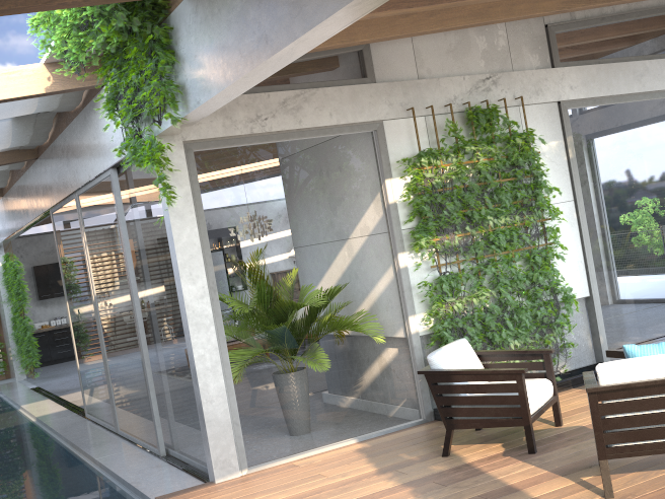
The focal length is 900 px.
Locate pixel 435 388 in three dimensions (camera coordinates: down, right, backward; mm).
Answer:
(1014, 749, -6540)

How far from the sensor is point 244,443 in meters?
7.11

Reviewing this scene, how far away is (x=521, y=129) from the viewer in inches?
334

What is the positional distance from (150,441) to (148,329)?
1.15m

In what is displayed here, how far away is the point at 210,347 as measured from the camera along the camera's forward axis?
698 centimetres

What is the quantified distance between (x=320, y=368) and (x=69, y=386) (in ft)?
30.6

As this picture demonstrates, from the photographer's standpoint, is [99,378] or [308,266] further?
[99,378]

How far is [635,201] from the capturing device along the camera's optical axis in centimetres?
909

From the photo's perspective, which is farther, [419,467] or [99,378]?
[99,378]

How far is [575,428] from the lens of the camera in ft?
22.1

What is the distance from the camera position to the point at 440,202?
7.85m

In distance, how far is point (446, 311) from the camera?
7817 mm

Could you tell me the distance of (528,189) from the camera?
8.28 metres

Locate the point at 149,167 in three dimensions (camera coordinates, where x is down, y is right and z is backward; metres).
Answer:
(-0.58, -1.30, -6.37)

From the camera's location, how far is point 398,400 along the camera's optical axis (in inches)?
305

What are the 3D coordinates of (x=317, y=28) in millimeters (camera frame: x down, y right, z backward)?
(-1060, -71, -4324)

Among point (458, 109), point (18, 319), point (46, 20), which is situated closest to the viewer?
point (46, 20)

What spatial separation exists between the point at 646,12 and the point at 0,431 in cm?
957

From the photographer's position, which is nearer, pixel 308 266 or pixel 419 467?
pixel 419 467

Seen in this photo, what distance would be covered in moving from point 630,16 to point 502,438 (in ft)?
15.8

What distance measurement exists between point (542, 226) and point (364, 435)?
8.45 ft

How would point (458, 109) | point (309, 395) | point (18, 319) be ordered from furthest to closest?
point (18, 319)
point (458, 109)
point (309, 395)

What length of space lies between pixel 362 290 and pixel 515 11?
279cm
